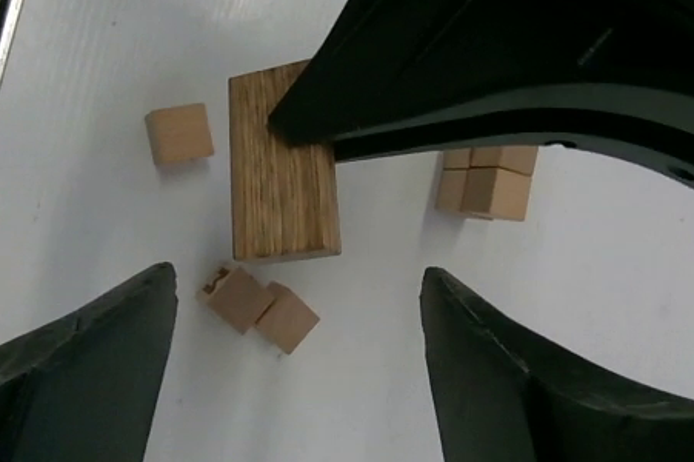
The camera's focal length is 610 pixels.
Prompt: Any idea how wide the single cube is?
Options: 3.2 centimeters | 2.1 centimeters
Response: 3.2 centimeters

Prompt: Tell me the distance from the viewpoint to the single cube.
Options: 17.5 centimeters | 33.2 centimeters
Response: 33.2 centimeters

